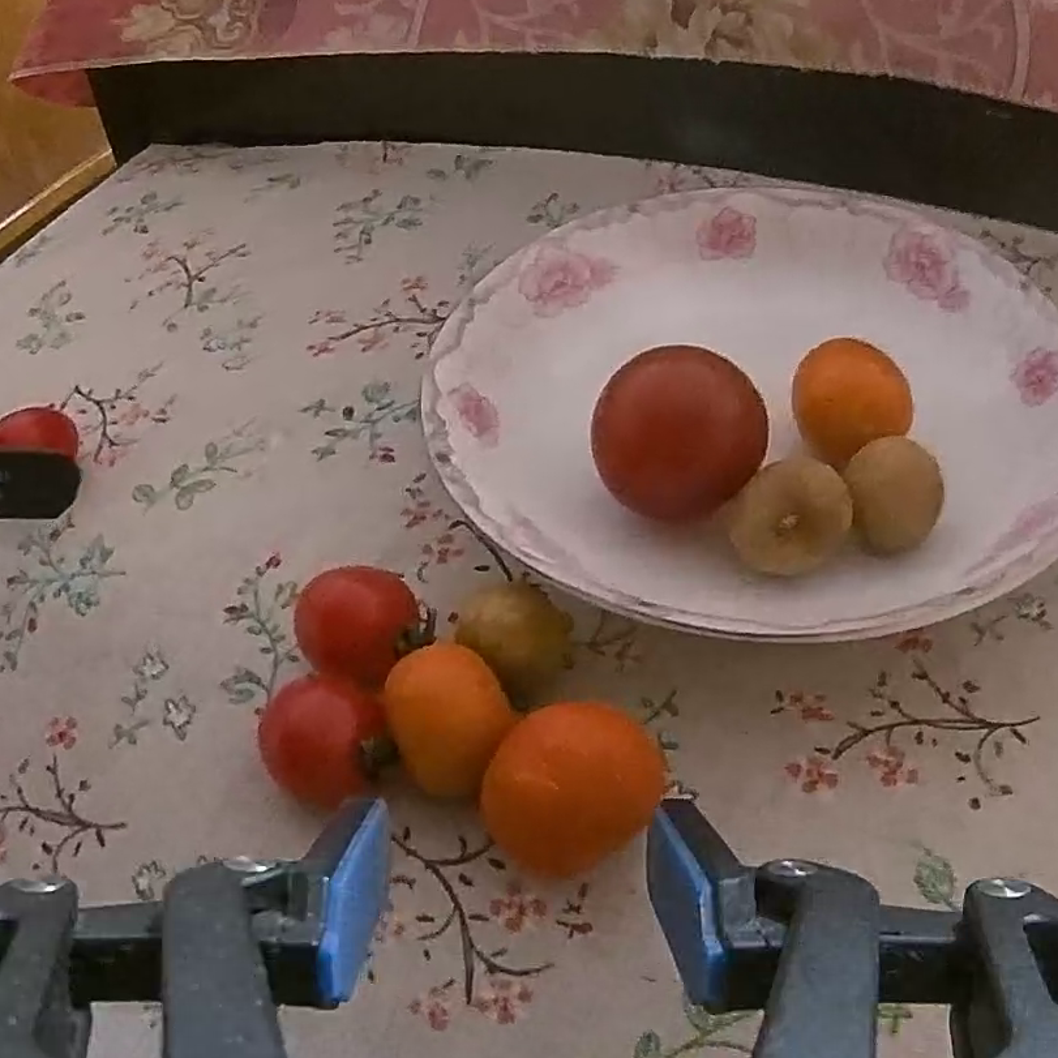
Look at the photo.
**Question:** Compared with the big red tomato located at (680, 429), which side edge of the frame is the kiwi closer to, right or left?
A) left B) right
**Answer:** A)

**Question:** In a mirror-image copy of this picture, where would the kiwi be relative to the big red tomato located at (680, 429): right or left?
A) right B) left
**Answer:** A)

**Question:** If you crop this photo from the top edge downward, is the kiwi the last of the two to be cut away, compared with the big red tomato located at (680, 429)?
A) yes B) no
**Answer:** A)

